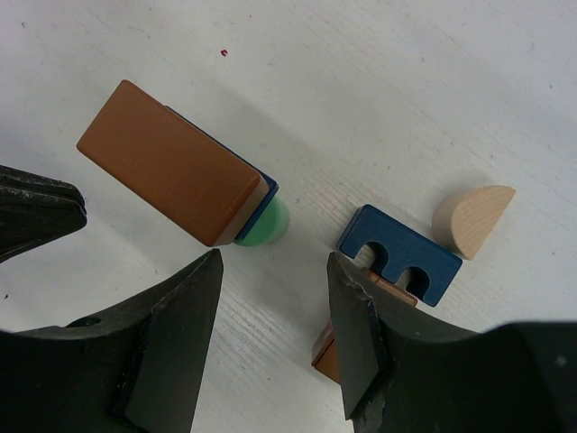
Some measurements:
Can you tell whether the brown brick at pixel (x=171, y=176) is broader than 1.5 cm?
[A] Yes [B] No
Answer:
A
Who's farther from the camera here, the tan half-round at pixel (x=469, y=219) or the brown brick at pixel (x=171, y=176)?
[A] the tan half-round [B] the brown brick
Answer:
A
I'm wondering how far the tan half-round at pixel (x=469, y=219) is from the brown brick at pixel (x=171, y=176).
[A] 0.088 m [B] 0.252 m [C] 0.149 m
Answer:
C
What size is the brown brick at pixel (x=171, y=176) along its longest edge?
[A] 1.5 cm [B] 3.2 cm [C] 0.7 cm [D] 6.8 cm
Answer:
D
